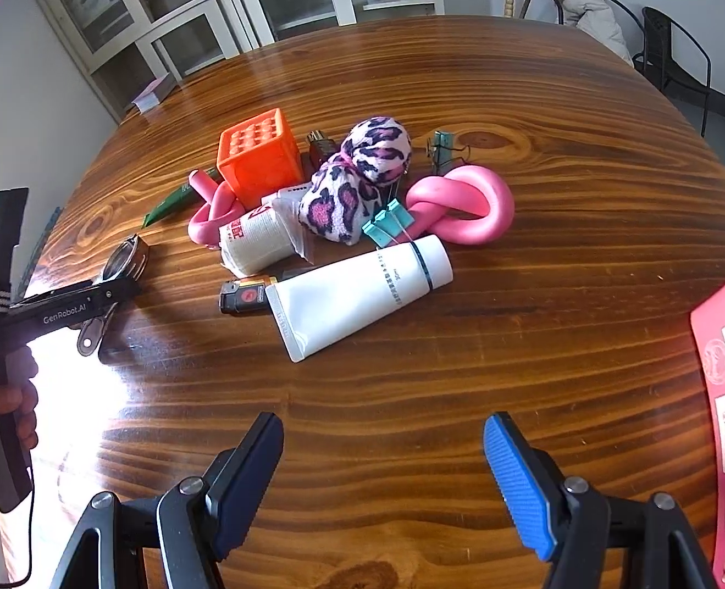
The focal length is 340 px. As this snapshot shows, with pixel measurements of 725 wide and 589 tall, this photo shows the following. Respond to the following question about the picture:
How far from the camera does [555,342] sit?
0.160 m

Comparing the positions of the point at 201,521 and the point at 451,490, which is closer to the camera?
the point at 201,521

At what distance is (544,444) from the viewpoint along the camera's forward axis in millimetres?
137

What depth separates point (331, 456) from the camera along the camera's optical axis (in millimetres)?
156

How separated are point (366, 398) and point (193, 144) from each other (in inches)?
14.31

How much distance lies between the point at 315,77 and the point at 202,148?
165 millimetres

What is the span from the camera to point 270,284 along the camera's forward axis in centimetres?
19.9

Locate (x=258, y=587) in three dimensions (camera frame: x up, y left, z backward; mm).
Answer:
(-156, 60, -125)

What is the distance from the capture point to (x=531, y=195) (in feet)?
0.691

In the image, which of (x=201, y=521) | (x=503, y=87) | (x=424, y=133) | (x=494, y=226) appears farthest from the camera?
(x=503, y=87)

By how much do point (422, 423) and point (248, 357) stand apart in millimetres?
108

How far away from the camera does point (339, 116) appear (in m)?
0.299

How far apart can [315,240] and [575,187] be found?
19.3 cm

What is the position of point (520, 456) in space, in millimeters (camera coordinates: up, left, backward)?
(-45, -44, -80)

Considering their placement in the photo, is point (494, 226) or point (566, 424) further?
point (494, 226)

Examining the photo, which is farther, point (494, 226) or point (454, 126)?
point (454, 126)

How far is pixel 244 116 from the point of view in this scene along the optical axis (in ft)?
1.140

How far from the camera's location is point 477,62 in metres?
0.326

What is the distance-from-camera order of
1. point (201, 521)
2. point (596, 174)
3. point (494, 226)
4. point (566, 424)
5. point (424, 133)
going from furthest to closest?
1. point (424, 133)
2. point (596, 174)
3. point (494, 226)
4. point (566, 424)
5. point (201, 521)

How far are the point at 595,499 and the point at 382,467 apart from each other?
0.110 m

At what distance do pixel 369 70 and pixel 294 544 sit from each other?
17.96 inches

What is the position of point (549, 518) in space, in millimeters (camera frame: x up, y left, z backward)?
(-51, -43, -56)

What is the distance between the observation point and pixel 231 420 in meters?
0.175
